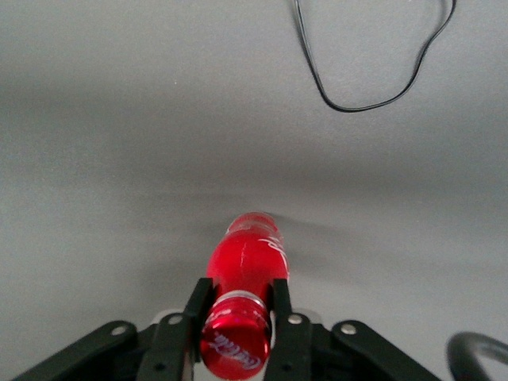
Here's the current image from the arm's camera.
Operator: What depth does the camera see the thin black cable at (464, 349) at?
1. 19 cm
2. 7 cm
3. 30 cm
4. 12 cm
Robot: 3.
